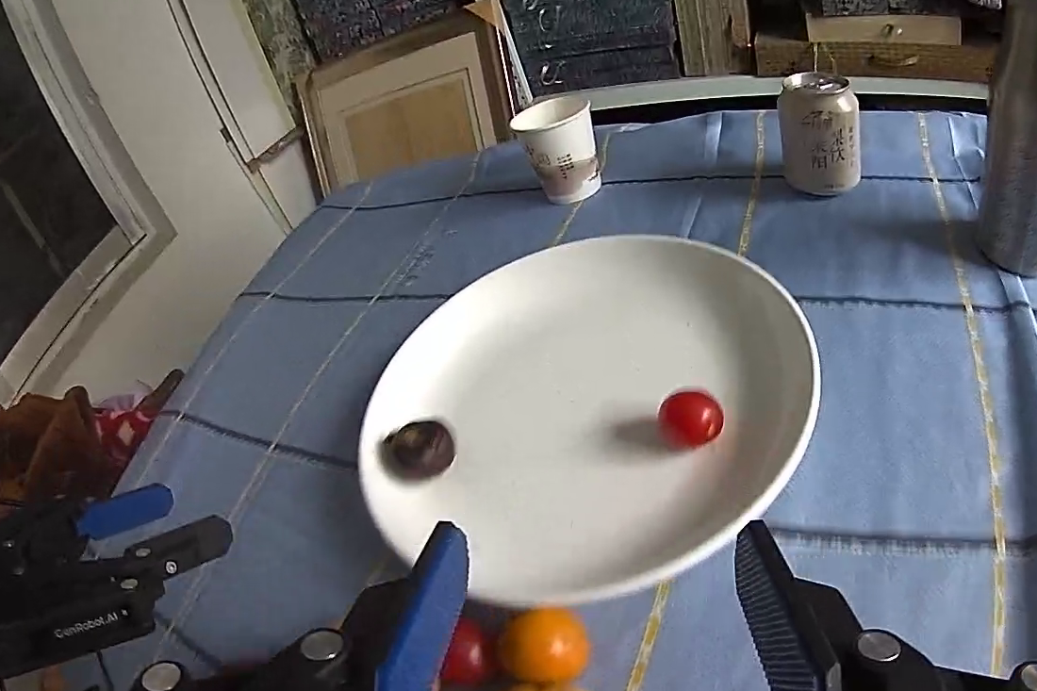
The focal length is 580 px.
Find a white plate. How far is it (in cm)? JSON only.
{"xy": [564, 320], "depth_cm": 38.3}
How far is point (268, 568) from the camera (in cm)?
31.4
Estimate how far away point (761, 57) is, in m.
1.102
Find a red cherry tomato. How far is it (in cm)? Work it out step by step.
Location: (691, 419)
Opposite edges: (662, 431), (720, 405)
Size in pixels = √((720 - 662)² + (431 - 405)²) = 64 px
Actual size ≈ 3.2 cm
Depth = focal length · actual size / size in pixels = 580 · 3.2 / 64 = 29.0 cm
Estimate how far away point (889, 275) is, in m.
0.351
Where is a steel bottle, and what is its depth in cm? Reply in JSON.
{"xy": [1032, 122], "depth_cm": 25.2}
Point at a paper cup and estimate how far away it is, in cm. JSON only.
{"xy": [559, 150], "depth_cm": 46.8}
